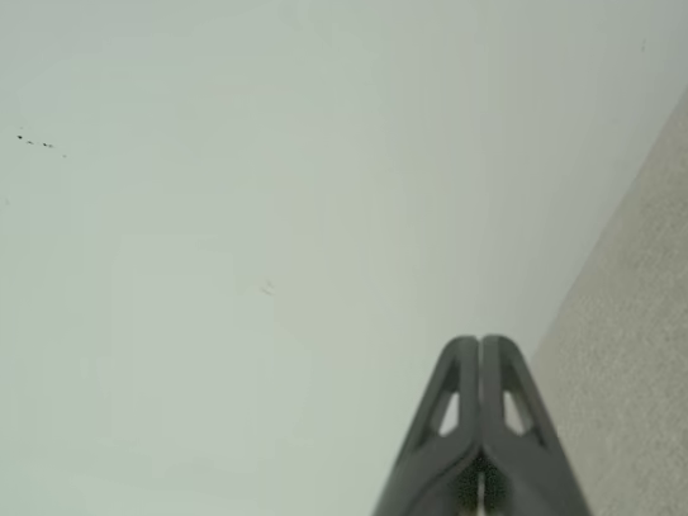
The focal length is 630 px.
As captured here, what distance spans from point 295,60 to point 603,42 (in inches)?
9.75

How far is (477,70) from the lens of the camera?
1.673 ft

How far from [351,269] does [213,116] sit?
182mm

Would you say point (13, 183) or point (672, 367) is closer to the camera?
point (672, 367)

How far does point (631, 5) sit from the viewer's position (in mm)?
470

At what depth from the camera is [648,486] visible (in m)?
0.24

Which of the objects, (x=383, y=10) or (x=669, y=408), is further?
(x=383, y=10)

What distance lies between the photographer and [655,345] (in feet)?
0.92

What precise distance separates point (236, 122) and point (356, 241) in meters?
0.15

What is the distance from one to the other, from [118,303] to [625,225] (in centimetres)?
50.9

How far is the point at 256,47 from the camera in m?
0.53

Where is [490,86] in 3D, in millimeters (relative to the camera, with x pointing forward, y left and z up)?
(514, -121, 142)

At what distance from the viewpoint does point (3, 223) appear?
650 millimetres

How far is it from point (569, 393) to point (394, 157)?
0.27 metres

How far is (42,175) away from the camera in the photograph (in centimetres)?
61.7

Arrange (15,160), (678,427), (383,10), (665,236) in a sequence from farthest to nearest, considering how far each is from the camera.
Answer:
(15,160), (383,10), (665,236), (678,427)

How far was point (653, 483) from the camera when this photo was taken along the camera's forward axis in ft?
0.78

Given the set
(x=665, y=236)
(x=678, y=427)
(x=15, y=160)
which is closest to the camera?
(x=678, y=427)

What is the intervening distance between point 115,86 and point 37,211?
15.4 centimetres

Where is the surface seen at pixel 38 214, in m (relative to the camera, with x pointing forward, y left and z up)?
(0.638, 0.276, 0.037)

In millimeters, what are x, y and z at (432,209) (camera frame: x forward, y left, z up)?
(576, -82, 45)

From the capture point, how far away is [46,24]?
1.802 ft

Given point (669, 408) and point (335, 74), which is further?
point (335, 74)
